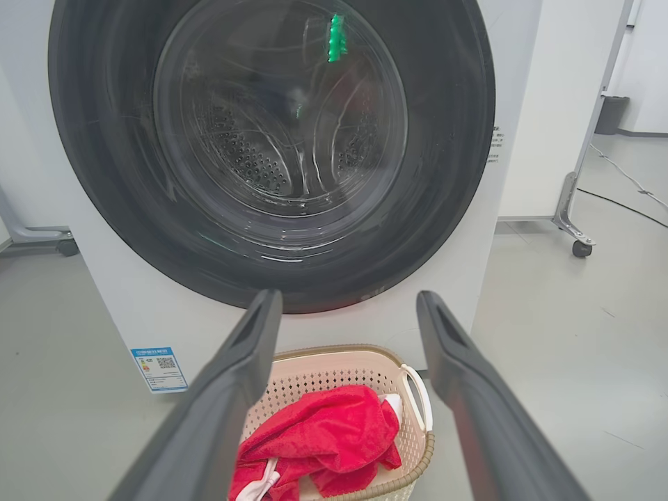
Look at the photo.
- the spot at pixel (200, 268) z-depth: 18 in
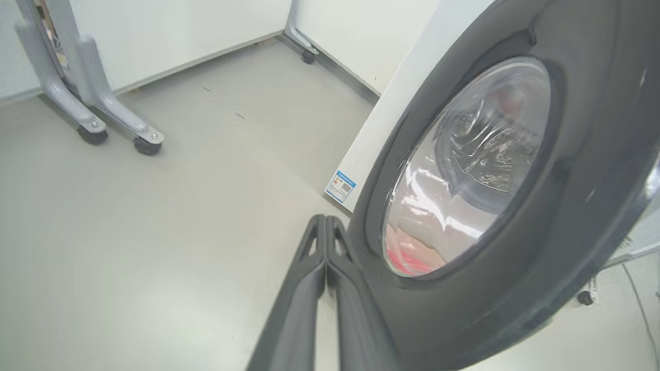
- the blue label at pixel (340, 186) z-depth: 29 in
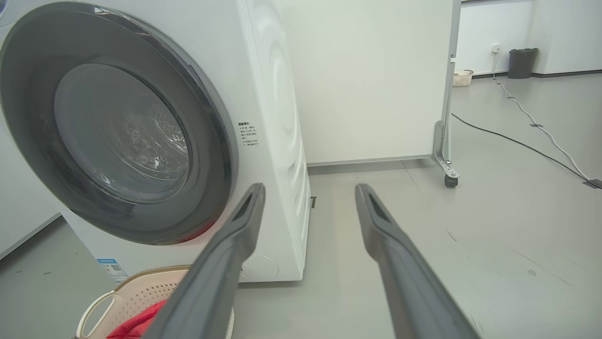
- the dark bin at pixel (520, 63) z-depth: 84 in
